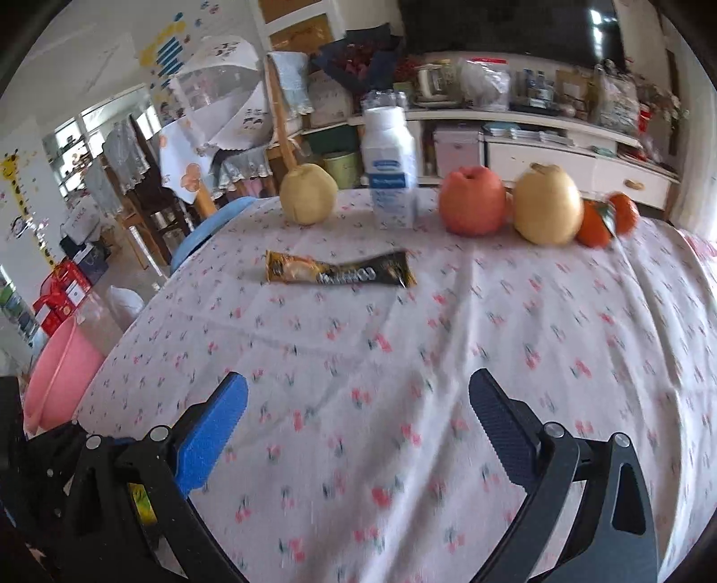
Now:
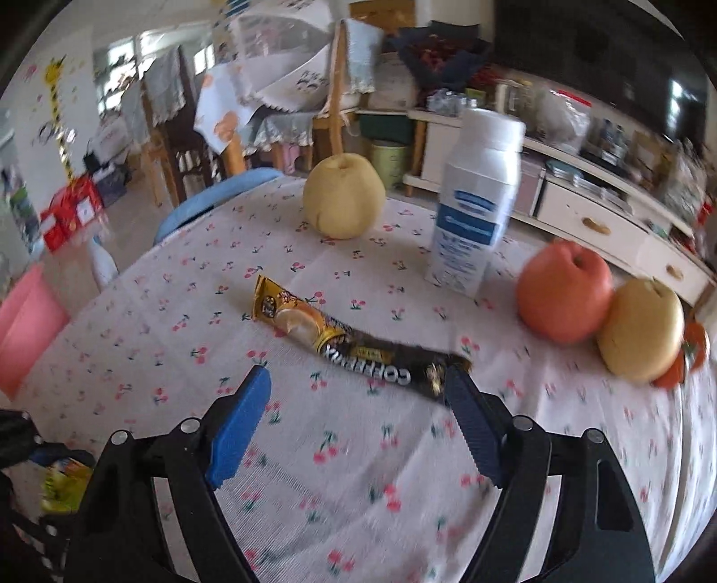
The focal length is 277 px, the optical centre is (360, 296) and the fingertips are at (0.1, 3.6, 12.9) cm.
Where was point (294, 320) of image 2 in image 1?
[295, 268]
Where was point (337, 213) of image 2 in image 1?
[307, 205]
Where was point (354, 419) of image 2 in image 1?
[347, 309]
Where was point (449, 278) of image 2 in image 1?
[391, 220]
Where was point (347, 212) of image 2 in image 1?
[314, 202]
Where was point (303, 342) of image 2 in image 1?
[304, 280]
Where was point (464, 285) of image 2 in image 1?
[403, 222]
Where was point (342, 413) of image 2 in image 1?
[339, 308]
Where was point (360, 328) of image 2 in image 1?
[339, 263]
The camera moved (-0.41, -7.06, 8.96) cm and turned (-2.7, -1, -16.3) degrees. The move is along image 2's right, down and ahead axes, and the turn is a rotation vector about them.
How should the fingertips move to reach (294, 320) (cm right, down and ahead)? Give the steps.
Match in image 1: (295, 268)
Lens distortion: small
With the camera's turn undone = (295, 268) rotated by (2.7, 1, 16.3) degrees = (312, 238)
Shift in y = 238 − 320 = -82 px
Pixels from centre = 238 − 296 = -58 px
Depth = (focal length × move down − pixels from centre × move ahead) / shift = (277 × (-7.06) − (-58) × 8.96) / (-82) = (-1955.62 − (-519.68)) / (-82) = -1435.94 / (-82) = 17.5 cm
Right of the camera = (x − centre x) × depth / focal length = (294 − 360) × 17.5 / 277 = -4.2 cm
Down from the camera = (y − centre y) × depth / focal length = (320 − 296) × 17.5 / 277 = 1.5 cm
From the fingertips = (right, down, depth) − fingertips = (-4.2, 1.5, 17.5) − (0.1, 3.6, 12.9) = (-4.3, -2.1, 4.6) cm
Is that point where the fingertips would close? no
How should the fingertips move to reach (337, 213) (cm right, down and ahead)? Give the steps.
Match in image 1: (307, 205)
Lens distortion: too large to triangulate
Depth ≈ 22.4 cm
Right of the camera ≈ -1.9 cm
Down from the camera ≈ -7.0 cm
From the fingertips = (right, down, depth) − fingertips = (-1.9, -7.0, 22.4) − (0.1, 3.6, 12.9) = (-2.0, -10.6, 9.5) cm
Is that point where the fingertips would close? no
